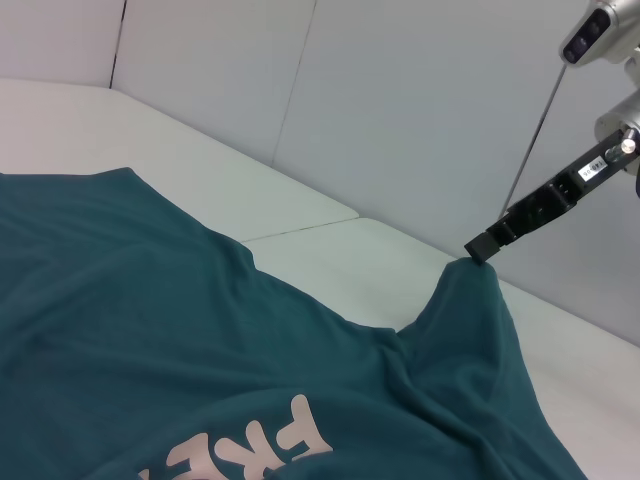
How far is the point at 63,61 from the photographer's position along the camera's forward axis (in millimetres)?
1070

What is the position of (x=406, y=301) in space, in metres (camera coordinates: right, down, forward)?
(0.101, 0.063, 0.662)

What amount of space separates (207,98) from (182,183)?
0.327 m

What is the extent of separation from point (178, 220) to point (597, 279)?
52.1cm

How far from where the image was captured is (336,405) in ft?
1.372

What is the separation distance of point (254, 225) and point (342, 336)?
25.2 cm

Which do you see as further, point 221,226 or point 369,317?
point 221,226

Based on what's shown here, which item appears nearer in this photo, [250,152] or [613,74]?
[613,74]

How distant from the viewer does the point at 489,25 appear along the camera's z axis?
2.647ft

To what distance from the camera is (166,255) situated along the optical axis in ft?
1.890

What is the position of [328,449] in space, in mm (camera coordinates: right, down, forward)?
(9, 130, 387)

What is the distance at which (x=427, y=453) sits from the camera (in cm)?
41.0

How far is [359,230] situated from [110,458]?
22.09 inches

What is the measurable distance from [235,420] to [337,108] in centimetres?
65.5

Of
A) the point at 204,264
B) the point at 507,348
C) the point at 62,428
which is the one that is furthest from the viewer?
the point at 204,264

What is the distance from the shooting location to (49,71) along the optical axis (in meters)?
1.056

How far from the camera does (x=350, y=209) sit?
92.7cm

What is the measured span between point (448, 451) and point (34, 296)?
0.313 metres

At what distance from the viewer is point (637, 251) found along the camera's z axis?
0.748m

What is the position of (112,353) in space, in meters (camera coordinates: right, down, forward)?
(-0.134, 0.073, 0.409)

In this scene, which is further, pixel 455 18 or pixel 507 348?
pixel 455 18

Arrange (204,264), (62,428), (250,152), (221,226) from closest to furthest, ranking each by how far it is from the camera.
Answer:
(62,428), (204,264), (221,226), (250,152)

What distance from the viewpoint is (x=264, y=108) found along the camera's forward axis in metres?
1.011
